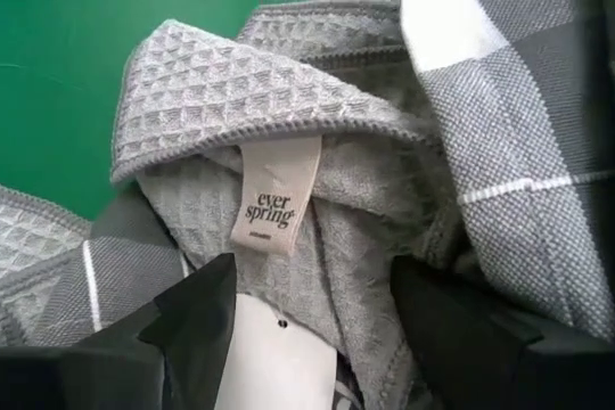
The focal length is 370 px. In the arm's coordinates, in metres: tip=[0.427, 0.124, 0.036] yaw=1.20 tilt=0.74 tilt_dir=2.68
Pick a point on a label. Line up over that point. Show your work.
Label: pixel (279, 370)
Spot straight below the gripper: (320, 269)
Gap right in the image ≈ -0.011 m
Gap up in the image ≈ -0.028 m
Image right, in the arm's axes = (cos(yaw), sin(yaw)) = (cos(1.20), sin(1.20)) = (0.362, 0.932)
Image up, in the arm's axes = (-sin(yaw), cos(yaw)) = (-0.932, 0.362)
Move = gap right × image right + gap up × image up = -0.011 × (0.362, 0.932) + (-0.028) × (-0.932, 0.362) = (0.022, -0.020) m
Goal = tip + move = (0.427, 0.124) + (0.022, -0.020) = (0.449, 0.104) m
Distance to move = √(0.022² + (-0.020)²) = 0.030 m
Lined up already (within 0.02 m)? 0.030 ≥ 0.02, so no
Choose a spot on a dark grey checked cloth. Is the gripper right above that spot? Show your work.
Dark grey checked cloth: pixel (510, 56)
Spot straight below the gripper: (320, 269)
Gap right in the image ≈ 0.032 m
Gap up in the image ≈ 0.035 m
Image right, in the arm's axes = (cos(yaw), sin(yaw)) = (cos(1.20), sin(1.20)) = (0.362, 0.932)
Image up, in the arm's axes = (-sin(yaw), cos(yaw)) = (-0.932, 0.362)
Move = gap right × image right + gap up × image up = 0.032 × (0.362, 0.932) + 0.035 × (-0.932, 0.362) = (-0.021, 0.042) m
Goal = tip + move = (0.427, 0.124) + (-0.021, 0.042) = (0.406, 0.166) m
Distance to move = √((-0.021)² + 0.042²) = 0.047 m
Lined up (within 0.02 m)? 0.047 ≥ 0.02, so no
